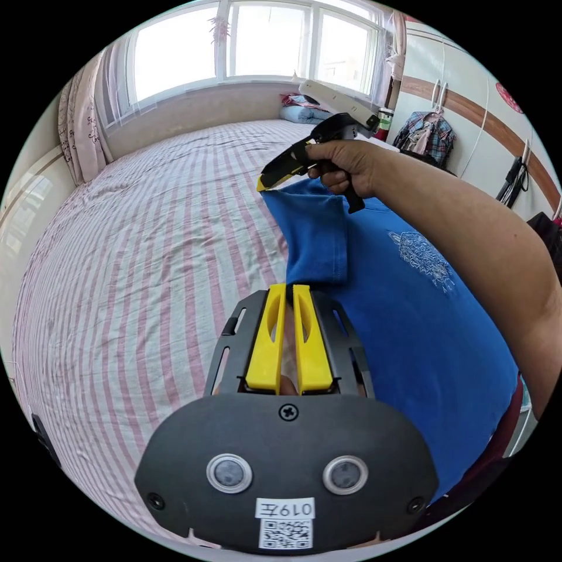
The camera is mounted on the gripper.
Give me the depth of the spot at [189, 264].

339 mm

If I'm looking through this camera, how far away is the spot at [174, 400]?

198 mm

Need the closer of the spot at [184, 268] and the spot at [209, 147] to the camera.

the spot at [184, 268]

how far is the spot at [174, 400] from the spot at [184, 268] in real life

268 mm

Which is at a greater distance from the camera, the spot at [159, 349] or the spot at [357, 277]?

the spot at [357, 277]

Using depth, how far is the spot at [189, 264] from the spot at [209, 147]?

995 mm

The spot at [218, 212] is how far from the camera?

437 mm

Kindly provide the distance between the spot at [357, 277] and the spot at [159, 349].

406 mm

